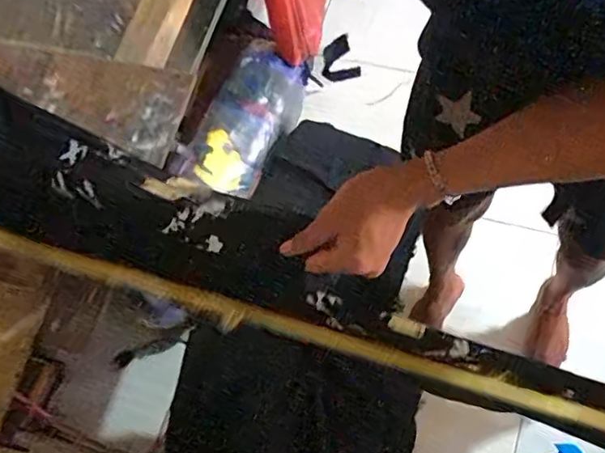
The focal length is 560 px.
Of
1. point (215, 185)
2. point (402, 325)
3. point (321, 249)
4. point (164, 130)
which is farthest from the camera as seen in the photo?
point (215, 185)

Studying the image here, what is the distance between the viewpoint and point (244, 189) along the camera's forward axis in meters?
1.50

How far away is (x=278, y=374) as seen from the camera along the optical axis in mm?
1306

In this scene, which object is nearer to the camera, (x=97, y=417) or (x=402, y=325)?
(x=402, y=325)

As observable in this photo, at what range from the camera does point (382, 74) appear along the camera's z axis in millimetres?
1728

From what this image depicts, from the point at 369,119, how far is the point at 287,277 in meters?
0.54

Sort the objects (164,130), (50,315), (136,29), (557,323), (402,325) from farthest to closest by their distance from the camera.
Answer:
1. (557,323)
2. (136,29)
3. (164,130)
4. (50,315)
5. (402,325)

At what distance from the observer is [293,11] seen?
1.54 metres

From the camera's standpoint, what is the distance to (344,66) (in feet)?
5.74

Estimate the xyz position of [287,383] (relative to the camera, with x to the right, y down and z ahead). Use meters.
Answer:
(-0.032, 0.372, 1.305)

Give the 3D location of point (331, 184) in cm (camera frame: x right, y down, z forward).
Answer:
(8.5, -11.1, 151.3)

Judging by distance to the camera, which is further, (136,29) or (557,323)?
(557,323)

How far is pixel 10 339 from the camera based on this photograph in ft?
2.52

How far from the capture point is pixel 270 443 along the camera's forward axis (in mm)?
1242

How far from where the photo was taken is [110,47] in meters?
1.68

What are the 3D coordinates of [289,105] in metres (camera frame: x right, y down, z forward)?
(-0.026, -0.331, 1.607)

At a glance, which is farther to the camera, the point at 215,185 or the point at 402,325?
the point at 215,185

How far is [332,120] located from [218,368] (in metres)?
0.78

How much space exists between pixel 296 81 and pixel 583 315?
1015 millimetres

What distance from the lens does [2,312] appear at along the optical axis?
0.78 metres

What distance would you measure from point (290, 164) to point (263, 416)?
2.164 ft

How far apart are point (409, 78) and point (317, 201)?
522 mm

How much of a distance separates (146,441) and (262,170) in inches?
28.88
